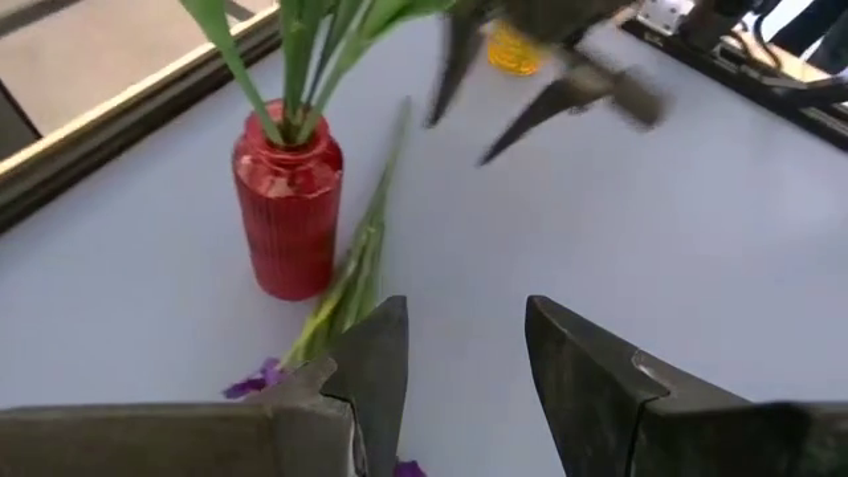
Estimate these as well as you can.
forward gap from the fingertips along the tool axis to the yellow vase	38.7 cm
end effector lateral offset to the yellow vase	Right by 7.6 cm
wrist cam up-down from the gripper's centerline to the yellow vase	Up by 9.0 cm
